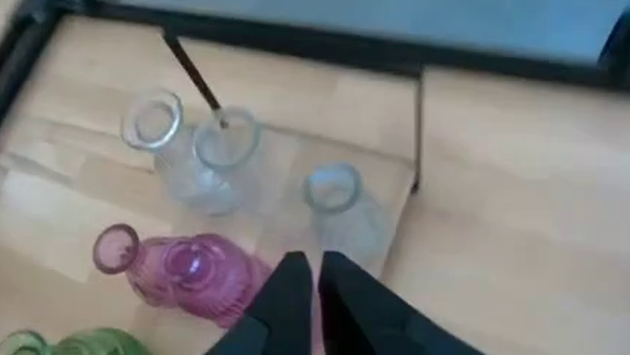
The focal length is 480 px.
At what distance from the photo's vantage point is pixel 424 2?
1.613 meters

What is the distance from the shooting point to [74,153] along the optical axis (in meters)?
0.564

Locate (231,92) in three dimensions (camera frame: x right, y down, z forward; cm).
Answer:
(-9.8, -9.9, 55.6)

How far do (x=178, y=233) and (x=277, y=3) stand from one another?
141.8cm

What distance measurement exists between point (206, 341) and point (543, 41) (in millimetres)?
1412

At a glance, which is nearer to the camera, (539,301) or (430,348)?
(430,348)

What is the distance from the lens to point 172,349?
1.322 feet

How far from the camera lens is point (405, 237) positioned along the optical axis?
0.449 metres

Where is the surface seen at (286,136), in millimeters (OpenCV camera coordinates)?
(-29, -39, 465)

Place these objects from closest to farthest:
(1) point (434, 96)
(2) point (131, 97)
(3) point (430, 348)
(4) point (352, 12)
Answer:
(3) point (430, 348)
(1) point (434, 96)
(2) point (131, 97)
(4) point (352, 12)

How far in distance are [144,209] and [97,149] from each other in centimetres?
11.3

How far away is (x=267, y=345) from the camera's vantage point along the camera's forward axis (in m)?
0.065

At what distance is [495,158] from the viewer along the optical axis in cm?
46.6

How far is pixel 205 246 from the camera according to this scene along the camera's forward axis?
31.7cm

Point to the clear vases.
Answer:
(230, 146)

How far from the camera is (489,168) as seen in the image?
462 millimetres

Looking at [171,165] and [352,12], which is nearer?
[171,165]

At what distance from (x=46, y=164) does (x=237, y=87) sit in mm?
260
